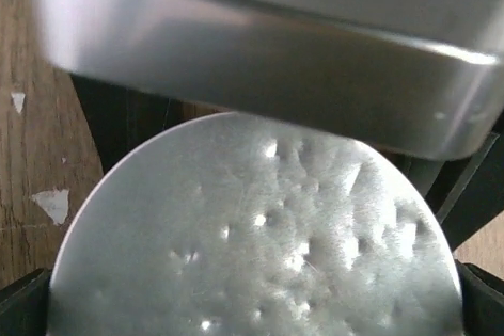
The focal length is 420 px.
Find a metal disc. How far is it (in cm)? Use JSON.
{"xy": [254, 254], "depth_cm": 8.4}
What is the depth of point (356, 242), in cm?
8.4
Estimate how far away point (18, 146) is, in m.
0.15
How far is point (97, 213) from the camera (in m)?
0.08
